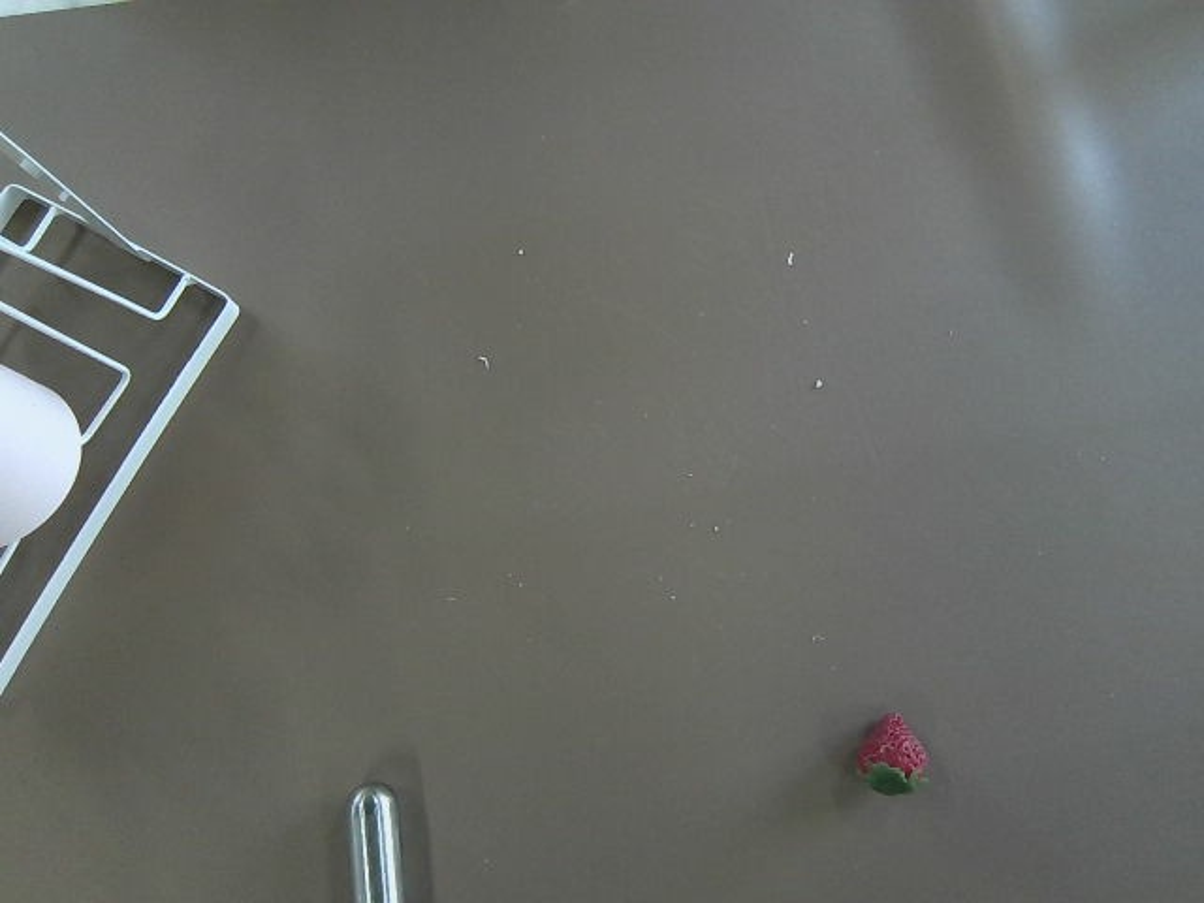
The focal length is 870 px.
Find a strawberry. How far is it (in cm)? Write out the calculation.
Pixel: (892, 757)
Edge pixels: (869, 782), (915, 737)
Size in pixels = √((915 - 869)² + (782 - 737)²) = 64 px
Real size ≈ 3.1 cm
Distance from the camera = focal length × real size / size in pixels = 870 × 3.1 / 64 = 42.1 cm
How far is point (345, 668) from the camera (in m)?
0.425
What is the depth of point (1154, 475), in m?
0.472
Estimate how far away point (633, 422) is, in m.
0.456
